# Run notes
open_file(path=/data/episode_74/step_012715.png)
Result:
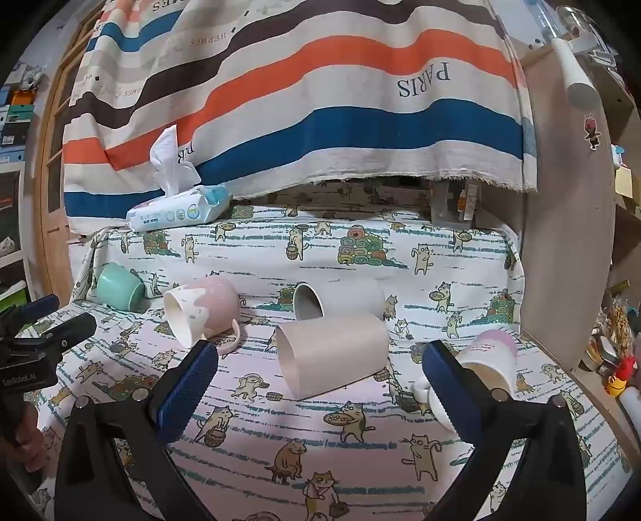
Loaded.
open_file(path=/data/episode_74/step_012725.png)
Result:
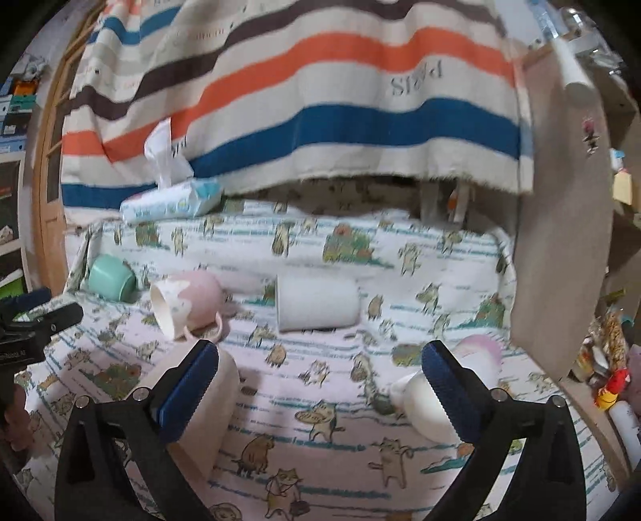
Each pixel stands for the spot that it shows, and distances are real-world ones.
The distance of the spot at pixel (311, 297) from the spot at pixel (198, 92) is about 48.2 cm.
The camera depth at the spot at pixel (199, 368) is 8.9 cm.
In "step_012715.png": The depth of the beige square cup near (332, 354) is 21.2 cm.
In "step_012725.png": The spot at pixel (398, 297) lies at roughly 38.9 cm from the camera.
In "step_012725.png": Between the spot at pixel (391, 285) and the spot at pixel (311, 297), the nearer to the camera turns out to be the spot at pixel (311, 297).
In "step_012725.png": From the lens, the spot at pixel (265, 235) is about 37.4 cm away.
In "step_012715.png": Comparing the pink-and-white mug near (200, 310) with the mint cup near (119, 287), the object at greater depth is the mint cup.
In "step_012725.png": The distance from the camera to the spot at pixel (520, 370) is 23.3 cm.
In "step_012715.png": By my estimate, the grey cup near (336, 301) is 32.1 cm from the camera.
